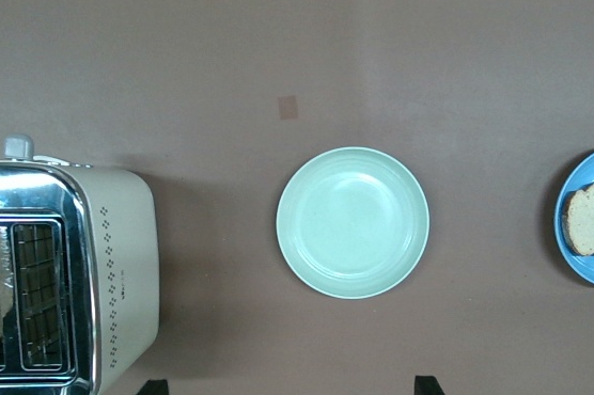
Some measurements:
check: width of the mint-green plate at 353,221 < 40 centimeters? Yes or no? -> Yes.
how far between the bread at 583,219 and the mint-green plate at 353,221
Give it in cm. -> 31.0 centimeters
